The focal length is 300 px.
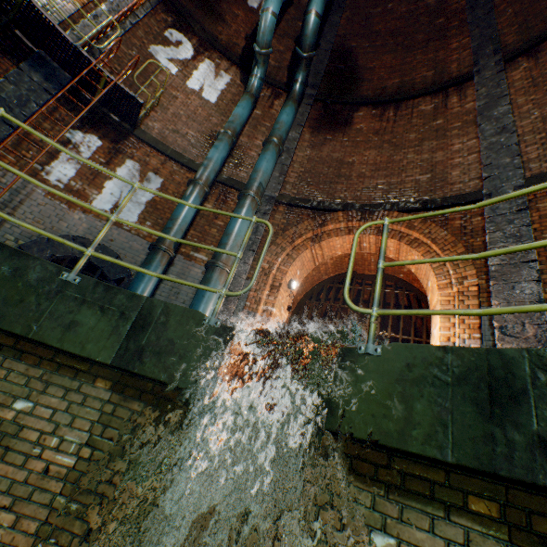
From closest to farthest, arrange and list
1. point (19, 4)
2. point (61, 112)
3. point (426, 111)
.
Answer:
point (19, 4) → point (61, 112) → point (426, 111)

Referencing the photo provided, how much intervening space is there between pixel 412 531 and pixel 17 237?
7.29 meters

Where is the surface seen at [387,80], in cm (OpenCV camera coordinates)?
(406, -686, 1055)

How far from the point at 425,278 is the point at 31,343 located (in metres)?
6.85

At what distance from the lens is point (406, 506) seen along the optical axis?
6.22 feet

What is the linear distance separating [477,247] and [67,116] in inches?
363

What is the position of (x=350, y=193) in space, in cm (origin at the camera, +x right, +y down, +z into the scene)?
(212, -219, 811)

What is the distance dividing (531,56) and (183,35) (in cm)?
985

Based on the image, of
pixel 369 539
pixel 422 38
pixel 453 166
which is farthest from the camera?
pixel 422 38

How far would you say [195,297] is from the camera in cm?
607

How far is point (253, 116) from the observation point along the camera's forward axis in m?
9.66

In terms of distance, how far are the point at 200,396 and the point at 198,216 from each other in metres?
5.58

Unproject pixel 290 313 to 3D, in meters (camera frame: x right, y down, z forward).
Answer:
(0.55, 1.29, 9.51)

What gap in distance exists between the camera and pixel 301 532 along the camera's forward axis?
2064mm

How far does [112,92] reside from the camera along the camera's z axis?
266 inches

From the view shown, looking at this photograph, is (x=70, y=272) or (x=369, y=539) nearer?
(x=369, y=539)

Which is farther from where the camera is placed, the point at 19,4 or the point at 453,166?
the point at 453,166

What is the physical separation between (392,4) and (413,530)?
15.4 metres

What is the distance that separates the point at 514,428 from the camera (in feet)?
5.14

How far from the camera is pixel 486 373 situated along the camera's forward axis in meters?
1.78

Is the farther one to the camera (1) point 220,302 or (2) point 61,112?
(2) point 61,112

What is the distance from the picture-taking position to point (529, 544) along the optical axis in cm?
153

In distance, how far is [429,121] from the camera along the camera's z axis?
340 inches
